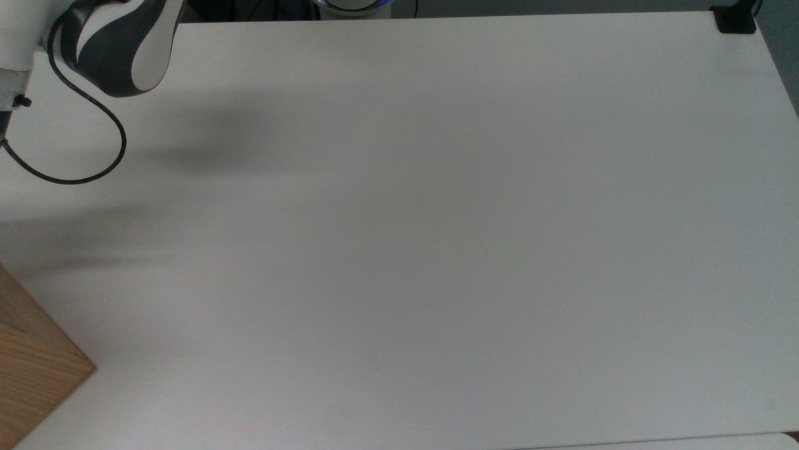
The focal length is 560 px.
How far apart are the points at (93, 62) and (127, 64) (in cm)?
3.5
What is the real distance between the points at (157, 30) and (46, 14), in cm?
10.4
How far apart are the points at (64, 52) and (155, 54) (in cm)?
9.4
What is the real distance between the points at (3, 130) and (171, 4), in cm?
22.8
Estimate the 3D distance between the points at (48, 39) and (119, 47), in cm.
8.8
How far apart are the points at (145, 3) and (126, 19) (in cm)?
2.7
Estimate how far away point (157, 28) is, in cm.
61.5
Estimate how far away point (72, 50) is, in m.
0.600
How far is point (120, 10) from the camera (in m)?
0.599
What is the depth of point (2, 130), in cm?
60.3
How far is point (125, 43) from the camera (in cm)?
59.1
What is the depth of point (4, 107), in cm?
57.8
